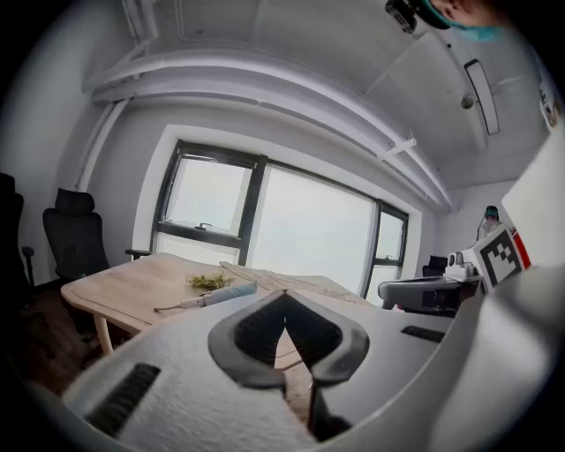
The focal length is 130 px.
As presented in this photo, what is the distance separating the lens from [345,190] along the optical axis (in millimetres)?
1587

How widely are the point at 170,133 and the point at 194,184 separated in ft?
1.855

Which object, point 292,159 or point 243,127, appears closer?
point 243,127

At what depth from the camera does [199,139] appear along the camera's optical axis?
42.20 inches

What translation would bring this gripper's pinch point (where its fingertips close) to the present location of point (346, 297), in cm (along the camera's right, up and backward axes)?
(37.3, -38.0, -57.8)

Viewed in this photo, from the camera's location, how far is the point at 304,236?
1476 millimetres

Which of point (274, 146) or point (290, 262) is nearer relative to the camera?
point (274, 146)

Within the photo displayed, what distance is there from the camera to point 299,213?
1468 millimetres

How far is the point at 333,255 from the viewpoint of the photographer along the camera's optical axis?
157.3 cm

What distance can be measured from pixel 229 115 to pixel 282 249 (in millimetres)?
1405

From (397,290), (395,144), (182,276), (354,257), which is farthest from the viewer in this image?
(354,257)

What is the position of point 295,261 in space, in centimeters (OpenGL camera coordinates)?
(14.5, -40.9, -144.3)

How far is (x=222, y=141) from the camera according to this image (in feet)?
3.578

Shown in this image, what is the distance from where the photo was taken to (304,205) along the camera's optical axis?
148.4 centimetres

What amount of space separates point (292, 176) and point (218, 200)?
0.845m

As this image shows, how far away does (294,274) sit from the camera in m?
1.438

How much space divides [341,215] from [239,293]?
1.504 metres

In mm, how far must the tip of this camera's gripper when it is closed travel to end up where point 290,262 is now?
1368

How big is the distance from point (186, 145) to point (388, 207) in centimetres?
282.7

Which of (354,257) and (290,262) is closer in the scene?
(290,262)

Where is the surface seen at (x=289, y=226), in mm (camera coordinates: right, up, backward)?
(74, -16, -1433)

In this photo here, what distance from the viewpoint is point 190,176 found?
1172 mm

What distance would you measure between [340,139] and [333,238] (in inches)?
43.48

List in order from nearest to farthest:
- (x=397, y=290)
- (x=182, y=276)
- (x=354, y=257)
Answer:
(x=397, y=290)
(x=182, y=276)
(x=354, y=257)

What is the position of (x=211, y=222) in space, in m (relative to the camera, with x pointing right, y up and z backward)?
(-0.704, 0.030, -1.235)

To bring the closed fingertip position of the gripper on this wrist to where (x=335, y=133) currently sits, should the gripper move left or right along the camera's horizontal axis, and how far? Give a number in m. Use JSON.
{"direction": "right", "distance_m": 0.483}

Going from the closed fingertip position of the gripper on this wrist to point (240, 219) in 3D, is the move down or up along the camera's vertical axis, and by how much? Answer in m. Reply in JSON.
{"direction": "up", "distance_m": 0.107}
